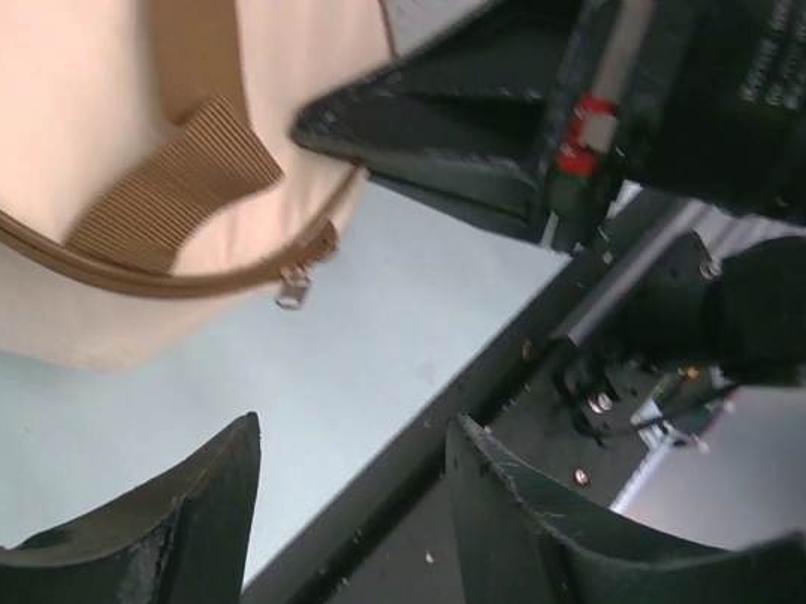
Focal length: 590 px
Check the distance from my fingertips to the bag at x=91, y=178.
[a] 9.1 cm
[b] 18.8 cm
a
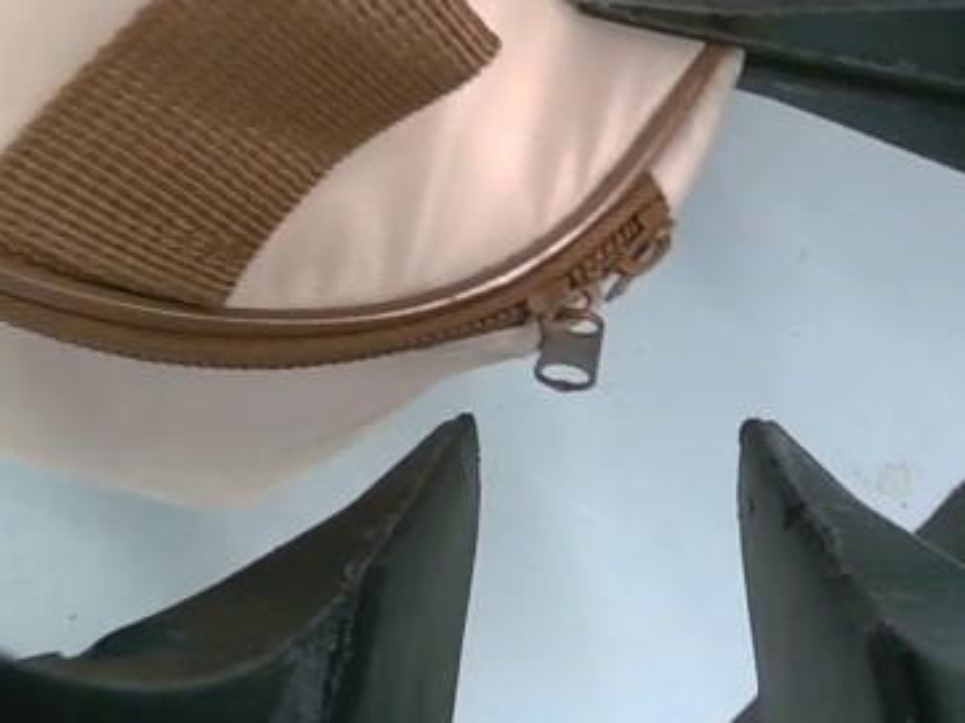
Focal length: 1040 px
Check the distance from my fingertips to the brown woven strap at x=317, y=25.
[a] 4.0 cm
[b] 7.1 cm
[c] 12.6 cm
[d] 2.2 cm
b
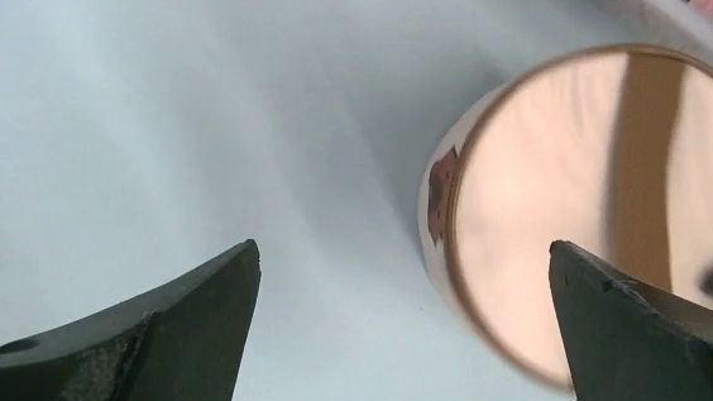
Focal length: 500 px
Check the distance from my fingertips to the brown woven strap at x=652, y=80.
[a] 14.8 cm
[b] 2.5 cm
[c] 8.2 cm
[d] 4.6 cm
a
